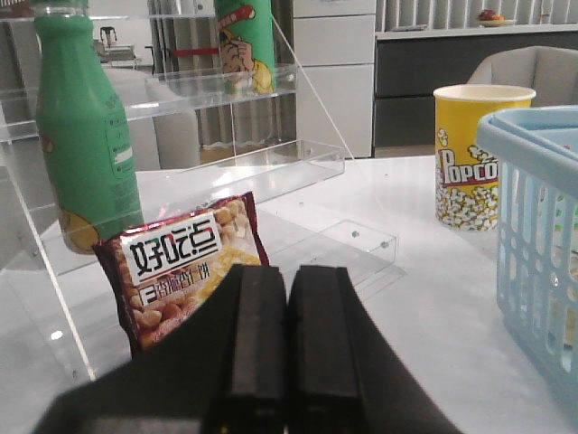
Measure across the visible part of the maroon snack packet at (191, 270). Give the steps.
Physical span ≈ 13.6 cm
Endpoints: (115, 297), (262, 245)
Span in the image = √((262 - 115)² + (297 - 245)²) = 156 px
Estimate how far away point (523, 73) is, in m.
1.616
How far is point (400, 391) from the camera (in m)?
0.071
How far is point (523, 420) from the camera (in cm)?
31.7
